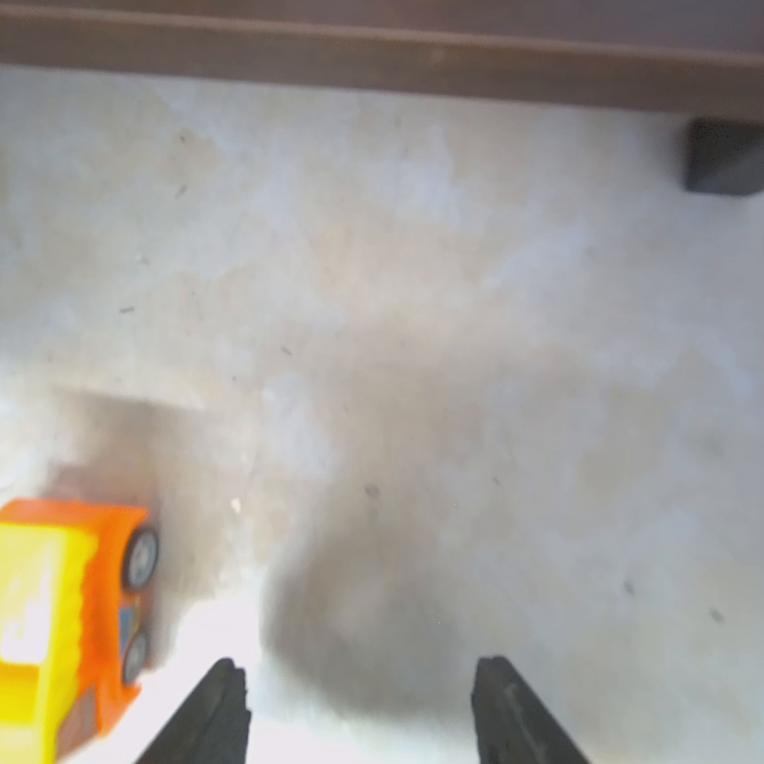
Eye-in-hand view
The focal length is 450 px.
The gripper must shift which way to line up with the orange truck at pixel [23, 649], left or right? left
